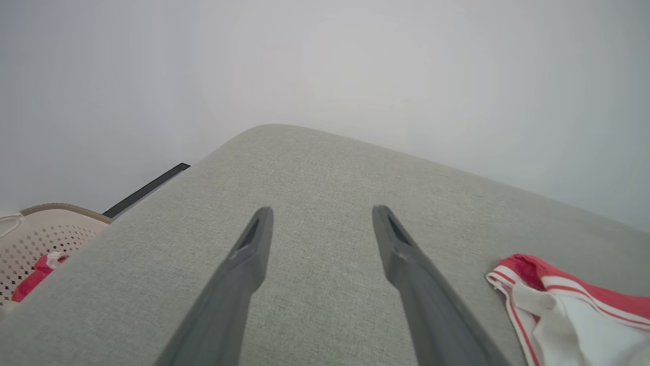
From the lens, the surface at column 210, row 143 is about 78.9 centimetres away.
The camera's distance to the surface at column 595, row 195 comes out to 53.8 centimetres.
The surface at column 140, row 67 is at a depth of 63.8 centimetres.
In this image, the depth of the surface at column 502, row 172 is roughly 57.5 centimetres.
The surface at column 547, row 49 sits 43.6 centimetres from the camera.
